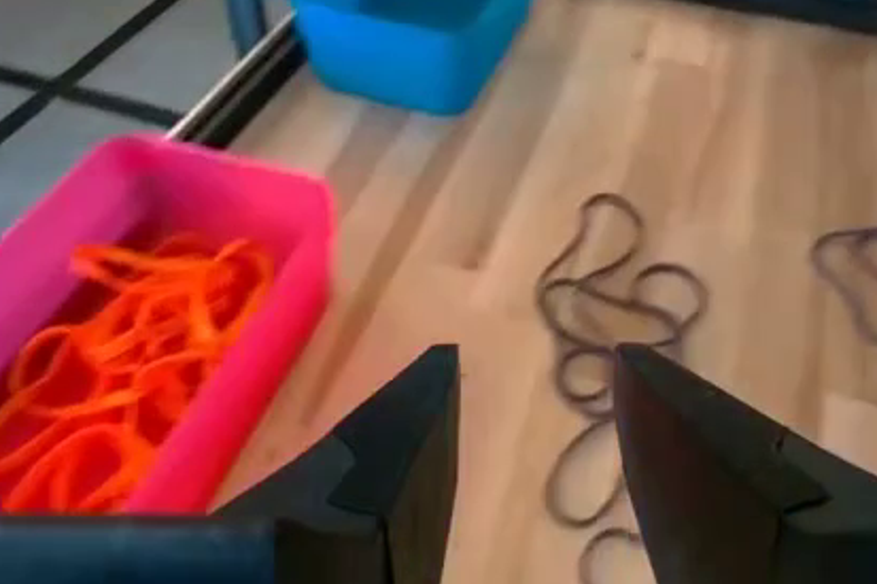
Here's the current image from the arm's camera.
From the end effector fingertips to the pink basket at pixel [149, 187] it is 31 cm.
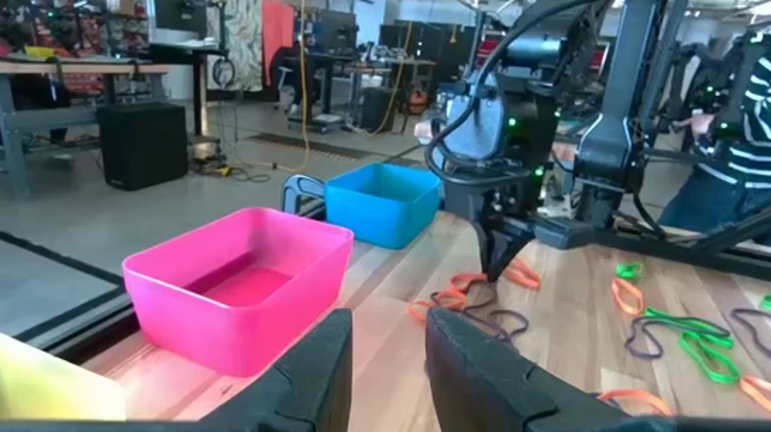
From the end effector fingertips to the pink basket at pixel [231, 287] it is 37 cm.
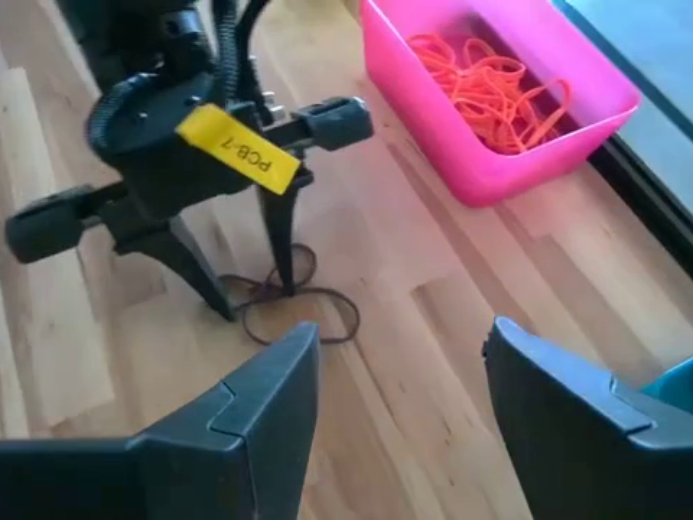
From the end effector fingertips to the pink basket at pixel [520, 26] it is 35 cm.
